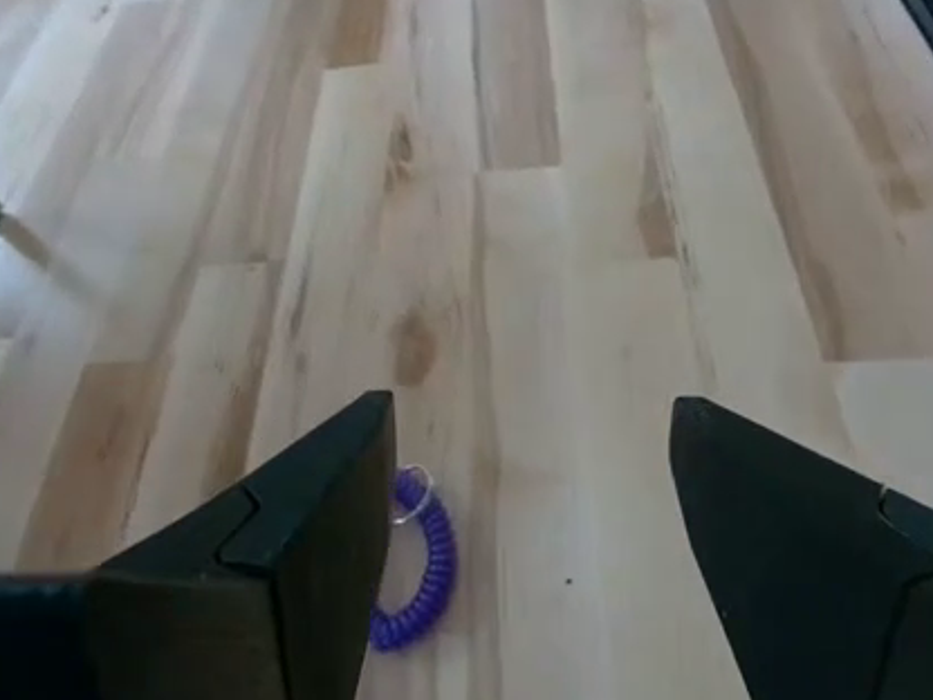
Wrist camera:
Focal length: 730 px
The distance separating the purple coil from the fingertips is 150mm.
